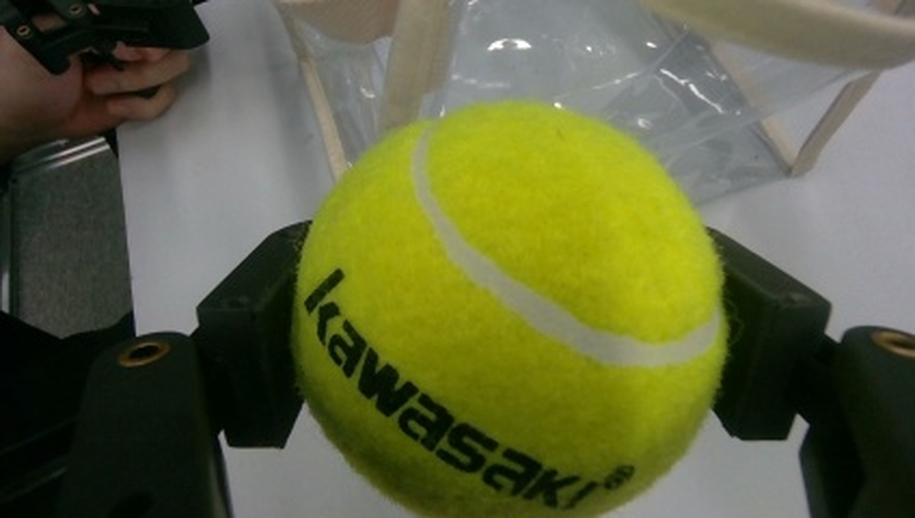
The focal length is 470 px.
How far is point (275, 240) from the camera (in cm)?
9.4
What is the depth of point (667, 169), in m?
0.274
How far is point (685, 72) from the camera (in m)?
0.294
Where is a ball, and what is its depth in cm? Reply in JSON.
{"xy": [508, 314], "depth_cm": 5.5}
